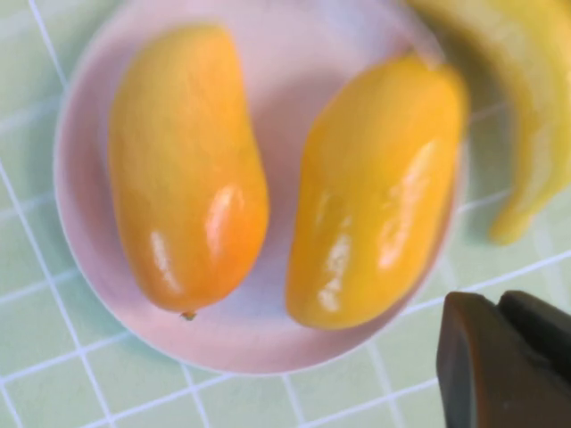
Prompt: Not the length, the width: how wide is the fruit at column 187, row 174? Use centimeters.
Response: roughly 6.4 cm

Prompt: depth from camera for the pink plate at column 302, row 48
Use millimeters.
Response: 262 mm.

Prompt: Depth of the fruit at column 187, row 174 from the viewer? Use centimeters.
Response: Roughly 21.4 cm.

